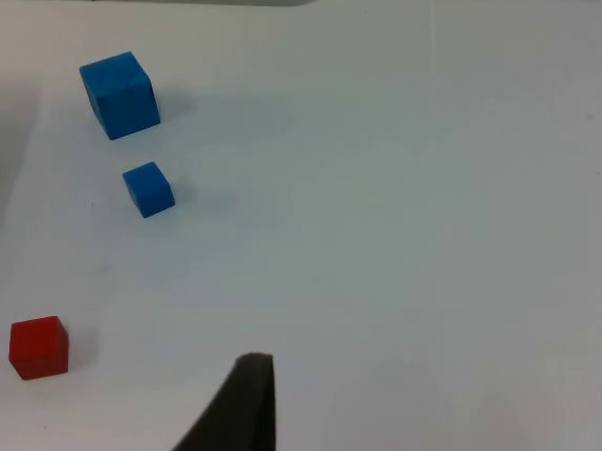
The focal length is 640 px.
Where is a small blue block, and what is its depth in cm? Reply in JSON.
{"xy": [150, 189], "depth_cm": 50.7}
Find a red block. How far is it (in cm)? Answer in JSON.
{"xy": [39, 348], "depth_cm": 41.3}
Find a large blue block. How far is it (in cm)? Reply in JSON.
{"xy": [120, 94], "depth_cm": 54.9}
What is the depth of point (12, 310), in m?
0.47
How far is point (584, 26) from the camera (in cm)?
69.3
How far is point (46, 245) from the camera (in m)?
0.51
